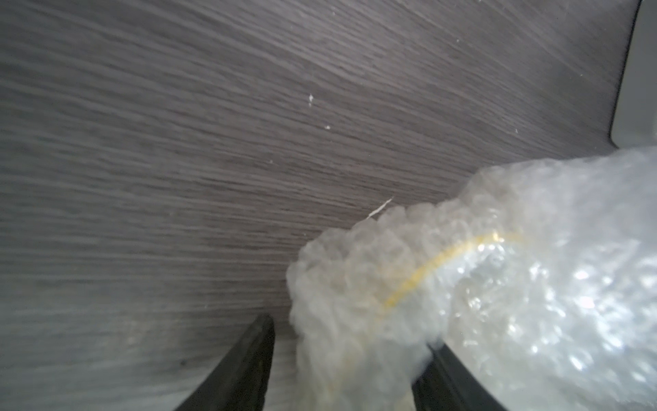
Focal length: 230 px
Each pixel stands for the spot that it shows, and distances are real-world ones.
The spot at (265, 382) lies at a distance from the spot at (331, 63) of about 120 mm.
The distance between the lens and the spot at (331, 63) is 92 mm.
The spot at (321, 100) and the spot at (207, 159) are 47 mm apart.
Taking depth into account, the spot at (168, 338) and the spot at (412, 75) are 141 mm apart.
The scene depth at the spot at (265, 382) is 88 mm.
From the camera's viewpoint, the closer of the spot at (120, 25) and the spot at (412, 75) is the spot at (120, 25).
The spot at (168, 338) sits 83 mm from the camera.
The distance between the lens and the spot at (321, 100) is 92 mm.
